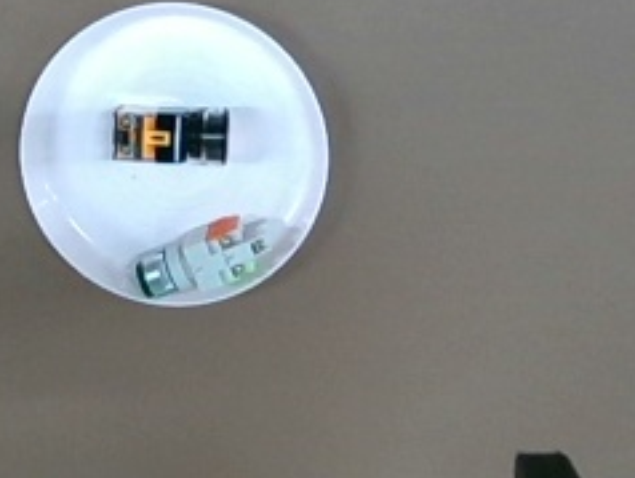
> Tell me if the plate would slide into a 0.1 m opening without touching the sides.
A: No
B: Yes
A
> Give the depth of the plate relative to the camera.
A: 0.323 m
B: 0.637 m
B
